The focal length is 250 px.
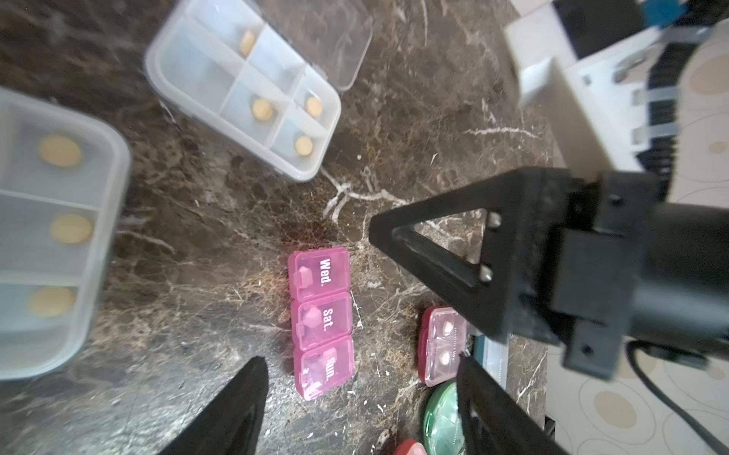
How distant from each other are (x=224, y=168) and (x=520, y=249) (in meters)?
0.15

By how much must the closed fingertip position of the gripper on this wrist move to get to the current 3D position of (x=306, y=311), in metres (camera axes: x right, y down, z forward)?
(-0.034, -0.002, 0.064)

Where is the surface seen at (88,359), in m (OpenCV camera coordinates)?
(-0.121, 0.055, 0.113)

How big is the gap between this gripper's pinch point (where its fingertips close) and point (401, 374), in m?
0.17

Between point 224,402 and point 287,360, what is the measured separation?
111 mm

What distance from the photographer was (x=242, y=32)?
138mm

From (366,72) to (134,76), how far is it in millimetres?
154

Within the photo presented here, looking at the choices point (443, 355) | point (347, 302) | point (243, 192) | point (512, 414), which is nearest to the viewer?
point (512, 414)

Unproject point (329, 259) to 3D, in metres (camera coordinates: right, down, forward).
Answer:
(-0.020, 0.020, 0.167)

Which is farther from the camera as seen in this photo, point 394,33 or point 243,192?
point 394,33

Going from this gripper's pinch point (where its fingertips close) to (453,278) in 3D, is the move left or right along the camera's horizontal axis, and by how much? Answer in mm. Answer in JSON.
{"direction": "right", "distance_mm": 44}

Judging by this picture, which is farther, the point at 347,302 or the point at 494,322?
the point at 347,302

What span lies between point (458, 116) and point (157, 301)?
0.32 m

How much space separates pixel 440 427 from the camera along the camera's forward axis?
25.1cm

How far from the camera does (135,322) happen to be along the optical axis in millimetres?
123

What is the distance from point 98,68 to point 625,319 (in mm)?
224

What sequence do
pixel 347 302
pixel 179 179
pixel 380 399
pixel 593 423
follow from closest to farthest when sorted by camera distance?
pixel 179 179 → pixel 347 302 → pixel 380 399 → pixel 593 423

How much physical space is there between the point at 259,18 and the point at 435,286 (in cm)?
16.5

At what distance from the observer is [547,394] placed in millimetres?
559

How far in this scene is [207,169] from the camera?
0.14m

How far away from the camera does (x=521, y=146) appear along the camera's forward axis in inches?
16.53

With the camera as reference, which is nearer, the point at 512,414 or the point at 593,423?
the point at 512,414

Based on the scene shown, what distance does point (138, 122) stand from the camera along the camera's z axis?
12.3 cm

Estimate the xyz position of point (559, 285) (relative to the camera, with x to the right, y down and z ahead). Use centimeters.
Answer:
(6.7, 1.8, 8.6)

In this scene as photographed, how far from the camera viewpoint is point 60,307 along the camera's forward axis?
0.337 feet

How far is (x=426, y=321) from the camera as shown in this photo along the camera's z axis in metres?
0.25

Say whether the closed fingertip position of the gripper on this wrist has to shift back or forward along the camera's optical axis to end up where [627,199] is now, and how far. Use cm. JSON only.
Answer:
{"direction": "back", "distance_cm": 1.7}
